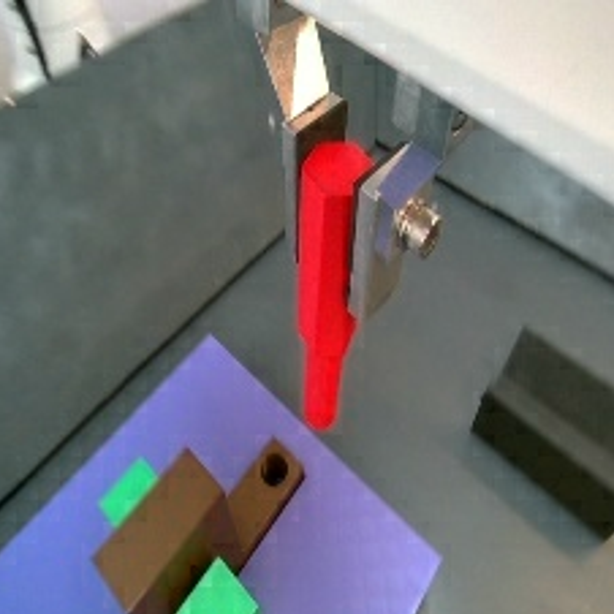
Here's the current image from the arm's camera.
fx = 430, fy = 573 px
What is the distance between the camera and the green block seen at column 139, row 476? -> The camera is 25.0 cm from the green block seen at column 139, row 476.
